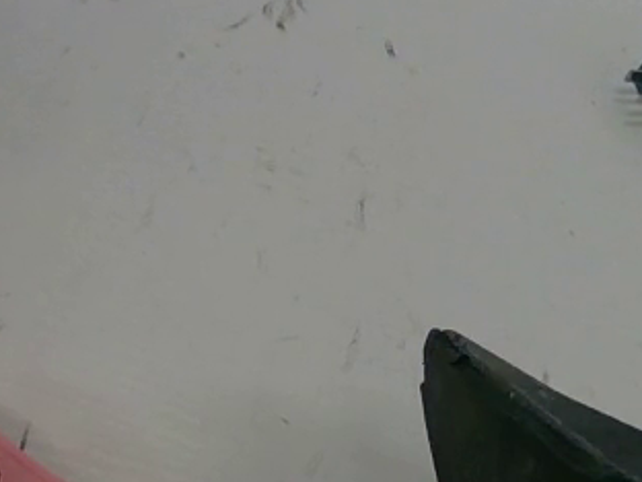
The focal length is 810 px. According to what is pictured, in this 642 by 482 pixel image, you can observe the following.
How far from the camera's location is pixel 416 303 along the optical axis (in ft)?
0.908

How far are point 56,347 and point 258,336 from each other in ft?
0.205

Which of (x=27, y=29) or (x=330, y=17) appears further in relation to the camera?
(x=330, y=17)

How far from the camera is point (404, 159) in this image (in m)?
0.314

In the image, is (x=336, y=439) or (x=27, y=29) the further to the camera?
(x=27, y=29)

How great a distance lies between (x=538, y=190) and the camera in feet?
1.056

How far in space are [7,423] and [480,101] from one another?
226 mm

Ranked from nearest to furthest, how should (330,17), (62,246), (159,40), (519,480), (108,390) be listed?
1. (519,480)
2. (108,390)
3. (62,246)
4. (159,40)
5. (330,17)

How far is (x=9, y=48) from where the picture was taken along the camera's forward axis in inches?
11.76

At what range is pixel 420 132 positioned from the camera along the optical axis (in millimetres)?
325

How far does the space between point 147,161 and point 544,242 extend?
0.148 meters

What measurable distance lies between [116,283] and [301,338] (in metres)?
0.062

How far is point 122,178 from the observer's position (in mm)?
277

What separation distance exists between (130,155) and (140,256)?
0.043m

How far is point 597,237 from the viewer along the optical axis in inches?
12.40

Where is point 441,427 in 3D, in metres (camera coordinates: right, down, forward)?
(0.020, 0.032, 0.140)

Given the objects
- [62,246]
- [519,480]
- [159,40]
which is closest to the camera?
[519,480]

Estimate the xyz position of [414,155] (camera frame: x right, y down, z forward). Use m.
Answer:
(0.035, -0.033, 0.317)

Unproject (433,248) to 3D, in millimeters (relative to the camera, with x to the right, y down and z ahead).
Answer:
(39, 3, 293)

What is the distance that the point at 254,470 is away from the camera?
22.9cm

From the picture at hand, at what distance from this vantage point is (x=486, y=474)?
117 millimetres

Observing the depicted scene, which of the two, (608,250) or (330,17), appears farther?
(330,17)

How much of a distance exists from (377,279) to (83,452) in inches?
4.49
